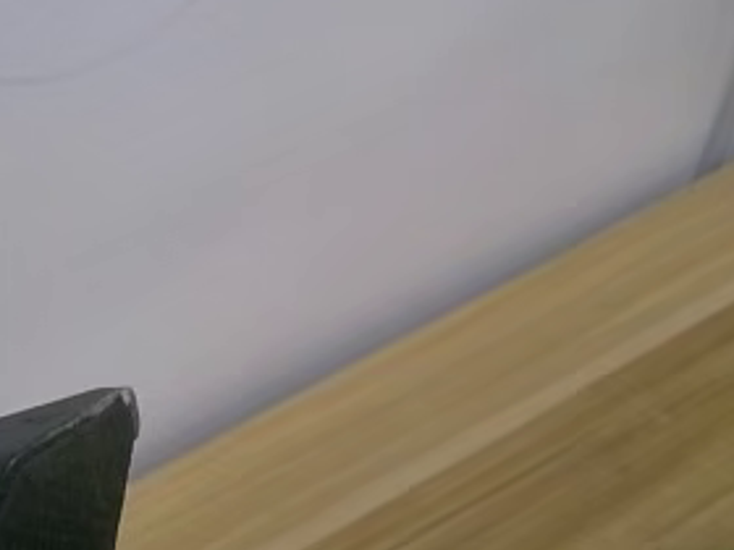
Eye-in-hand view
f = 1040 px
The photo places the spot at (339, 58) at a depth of 30.0 centimeters.
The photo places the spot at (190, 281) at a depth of 31.6 centimeters.
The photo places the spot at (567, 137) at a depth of 37.7 centimeters.
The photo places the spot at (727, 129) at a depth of 41.6 centimeters.
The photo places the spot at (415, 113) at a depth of 32.9 centimeters.
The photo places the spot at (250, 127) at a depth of 29.7 centimeters.
